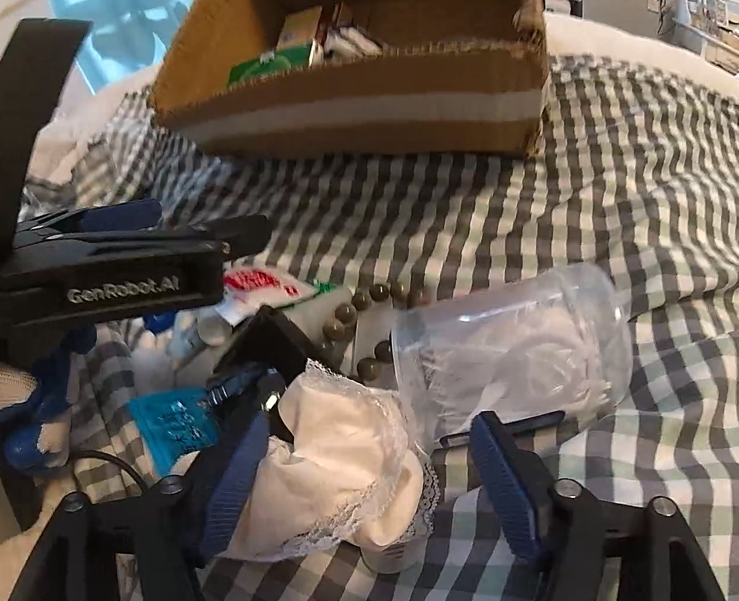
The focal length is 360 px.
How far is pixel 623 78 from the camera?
0.212 metres

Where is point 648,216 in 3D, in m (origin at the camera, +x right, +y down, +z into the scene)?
(0.171, -0.054, 0.171)

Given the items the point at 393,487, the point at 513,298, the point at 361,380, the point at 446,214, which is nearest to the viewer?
the point at 393,487

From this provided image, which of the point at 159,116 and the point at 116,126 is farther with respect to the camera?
the point at 116,126

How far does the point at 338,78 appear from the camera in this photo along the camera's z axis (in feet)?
0.552

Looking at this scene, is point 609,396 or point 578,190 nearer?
point 609,396

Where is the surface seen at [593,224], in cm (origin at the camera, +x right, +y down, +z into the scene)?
(13.7, -4.8, 18.9)

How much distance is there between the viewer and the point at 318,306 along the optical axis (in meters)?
0.203

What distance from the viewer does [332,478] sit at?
4.31 inches

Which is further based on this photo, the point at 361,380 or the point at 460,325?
the point at 361,380

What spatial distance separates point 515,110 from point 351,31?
0.118 m

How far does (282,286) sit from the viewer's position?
217 mm

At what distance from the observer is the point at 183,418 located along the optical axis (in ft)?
0.456

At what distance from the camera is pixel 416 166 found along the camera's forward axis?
26.6 cm

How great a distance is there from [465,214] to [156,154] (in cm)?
35.2

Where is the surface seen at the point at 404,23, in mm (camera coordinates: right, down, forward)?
(34, -271, 278)

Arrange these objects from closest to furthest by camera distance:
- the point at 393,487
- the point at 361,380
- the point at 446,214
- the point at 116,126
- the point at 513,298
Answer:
the point at 393,487
the point at 513,298
the point at 361,380
the point at 446,214
the point at 116,126

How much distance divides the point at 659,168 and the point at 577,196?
0.269ft

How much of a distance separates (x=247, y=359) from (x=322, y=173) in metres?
0.178

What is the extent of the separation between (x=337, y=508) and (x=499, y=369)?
0.269 ft

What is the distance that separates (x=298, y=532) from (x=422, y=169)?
0.248m

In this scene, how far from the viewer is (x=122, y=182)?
31.7cm

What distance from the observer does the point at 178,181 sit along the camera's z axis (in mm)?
332
